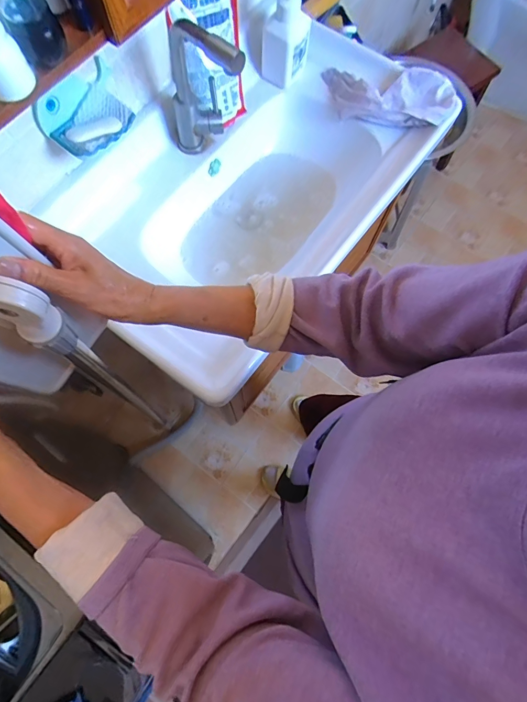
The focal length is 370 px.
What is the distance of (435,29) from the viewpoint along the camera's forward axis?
1807 mm

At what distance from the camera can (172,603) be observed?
0.272m

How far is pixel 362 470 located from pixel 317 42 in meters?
0.947

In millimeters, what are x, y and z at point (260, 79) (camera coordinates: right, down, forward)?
(-8, -596, 852)

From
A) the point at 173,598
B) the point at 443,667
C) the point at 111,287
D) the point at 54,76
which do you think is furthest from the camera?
the point at 54,76

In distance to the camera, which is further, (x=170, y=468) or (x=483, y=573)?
(x=170, y=468)

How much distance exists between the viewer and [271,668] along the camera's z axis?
0.227 metres

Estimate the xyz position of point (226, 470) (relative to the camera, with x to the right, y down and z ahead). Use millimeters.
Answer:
(-140, 454, 1339)

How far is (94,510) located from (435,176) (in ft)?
6.798

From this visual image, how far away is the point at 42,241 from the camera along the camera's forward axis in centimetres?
30.7

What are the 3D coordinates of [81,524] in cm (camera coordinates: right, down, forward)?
(-14.4, 13.9, 27.9)

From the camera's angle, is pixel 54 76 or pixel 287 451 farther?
pixel 287 451

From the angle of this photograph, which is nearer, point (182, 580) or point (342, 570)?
point (342, 570)

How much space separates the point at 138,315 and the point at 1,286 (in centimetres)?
11.8

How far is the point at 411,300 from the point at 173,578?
307 mm

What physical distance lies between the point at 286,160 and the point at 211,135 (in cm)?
18.5

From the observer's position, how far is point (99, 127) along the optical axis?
0.614 meters

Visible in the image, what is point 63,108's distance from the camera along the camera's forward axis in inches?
23.24

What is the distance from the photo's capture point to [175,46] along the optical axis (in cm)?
62.5

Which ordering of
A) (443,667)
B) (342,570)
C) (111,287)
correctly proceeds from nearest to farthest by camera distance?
(443,667), (342,570), (111,287)

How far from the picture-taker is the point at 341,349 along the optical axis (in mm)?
373

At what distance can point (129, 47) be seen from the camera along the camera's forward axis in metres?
0.651

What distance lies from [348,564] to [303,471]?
0.244 meters
